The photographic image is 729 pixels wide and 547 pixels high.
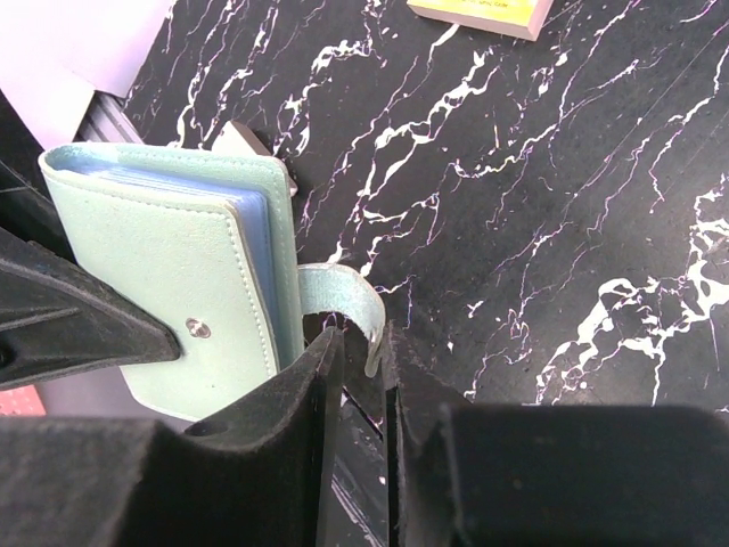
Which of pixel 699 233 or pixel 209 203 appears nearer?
pixel 209 203

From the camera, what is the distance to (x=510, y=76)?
0.356 meters

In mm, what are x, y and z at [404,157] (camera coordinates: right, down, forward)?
(33, -94, 403)

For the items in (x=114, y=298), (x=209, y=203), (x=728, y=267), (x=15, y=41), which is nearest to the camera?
(x=209, y=203)

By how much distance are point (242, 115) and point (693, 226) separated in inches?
16.25

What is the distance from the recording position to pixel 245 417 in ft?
0.260

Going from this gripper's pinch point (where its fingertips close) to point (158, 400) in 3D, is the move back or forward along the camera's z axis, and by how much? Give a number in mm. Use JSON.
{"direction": "forward", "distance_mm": 48}

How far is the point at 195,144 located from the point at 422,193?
0.289 m

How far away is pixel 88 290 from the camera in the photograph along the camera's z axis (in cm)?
16.5

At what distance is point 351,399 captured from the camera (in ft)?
1.399

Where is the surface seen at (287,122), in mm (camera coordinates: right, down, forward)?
(-73, -144, 475)

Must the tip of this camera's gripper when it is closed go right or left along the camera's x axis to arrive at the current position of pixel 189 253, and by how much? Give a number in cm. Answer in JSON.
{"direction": "left", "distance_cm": 4.8}

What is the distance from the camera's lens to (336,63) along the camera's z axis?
44.5cm

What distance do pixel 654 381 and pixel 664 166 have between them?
0.134 m

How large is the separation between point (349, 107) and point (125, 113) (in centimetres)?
34.7

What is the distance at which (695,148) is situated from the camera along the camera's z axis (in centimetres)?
29.0

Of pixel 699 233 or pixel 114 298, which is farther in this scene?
pixel 699 233

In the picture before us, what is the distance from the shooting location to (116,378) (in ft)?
2.045

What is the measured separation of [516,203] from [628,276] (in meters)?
0.090

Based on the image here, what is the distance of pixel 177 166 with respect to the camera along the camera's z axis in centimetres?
15.3

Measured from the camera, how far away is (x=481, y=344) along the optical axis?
361mm

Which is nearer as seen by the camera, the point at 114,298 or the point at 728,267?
the point at 114,298

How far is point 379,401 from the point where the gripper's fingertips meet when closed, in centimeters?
27.3

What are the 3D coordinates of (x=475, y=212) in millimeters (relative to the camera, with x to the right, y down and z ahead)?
(83, -46, 367)

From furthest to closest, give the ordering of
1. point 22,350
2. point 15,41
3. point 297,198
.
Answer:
point 15,41
point 297,198
point 22,350

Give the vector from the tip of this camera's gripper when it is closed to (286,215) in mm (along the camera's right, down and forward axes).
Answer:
(-22, -37, 3)

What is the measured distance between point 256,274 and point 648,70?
11.60 inches
